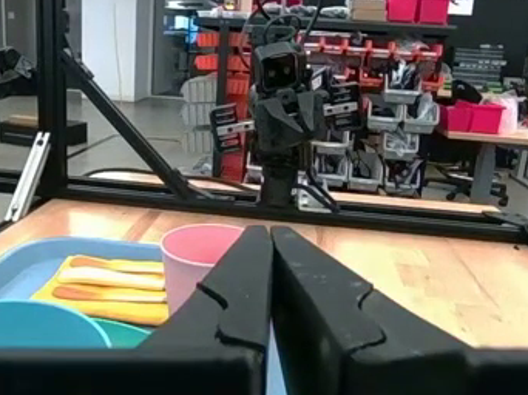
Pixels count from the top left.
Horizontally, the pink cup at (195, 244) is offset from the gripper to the left.
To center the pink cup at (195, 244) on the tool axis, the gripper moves 2.8 centimetres left and 15.1 centimetres down.
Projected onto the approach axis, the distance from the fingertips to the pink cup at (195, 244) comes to 26.4 centimetres.
